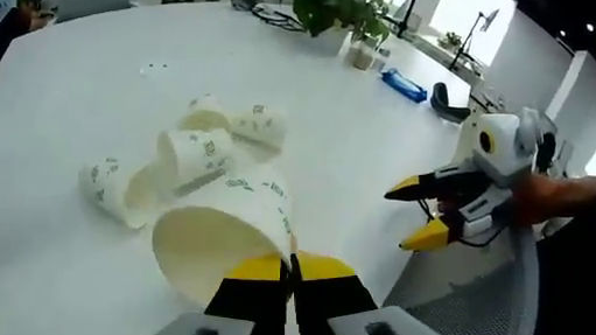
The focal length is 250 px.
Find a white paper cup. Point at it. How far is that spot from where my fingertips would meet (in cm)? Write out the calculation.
Where the fingertips would meet: at (281, 234), depth ≈ 12.4 cm
White paper cup: at (263, 125), depth ≈ 36.2 cm
Forward = object depth - fingertip depth = 36.2 - 12.4 = 23.8 cm
Right of the fingertips ≈ -3.1 cm
Down from the fingertips ≈ -7.0 cm
Total distance = √(forward² + right² + down²) = √(23.8² + (-3.1)² + (-7.0)²) = 25.0 cm
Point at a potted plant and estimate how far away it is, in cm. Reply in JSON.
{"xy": [332, 8], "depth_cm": 69.6}
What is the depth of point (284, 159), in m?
0.390
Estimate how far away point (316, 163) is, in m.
0.404
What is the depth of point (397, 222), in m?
0.349
